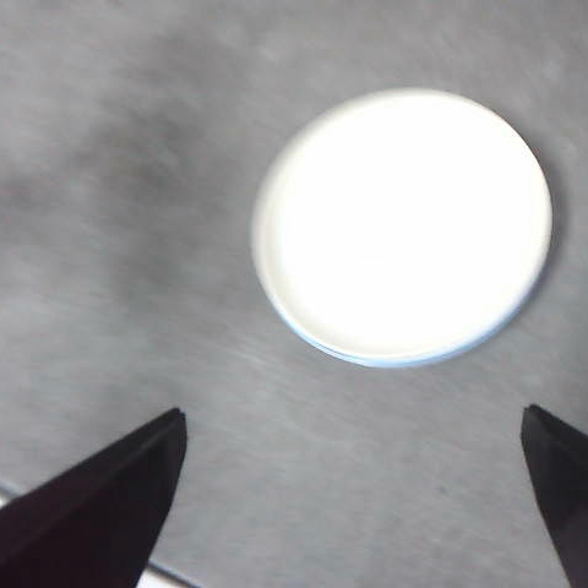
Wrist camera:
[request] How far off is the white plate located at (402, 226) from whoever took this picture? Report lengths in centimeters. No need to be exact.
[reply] 41cm.
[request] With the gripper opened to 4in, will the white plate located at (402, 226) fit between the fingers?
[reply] No.
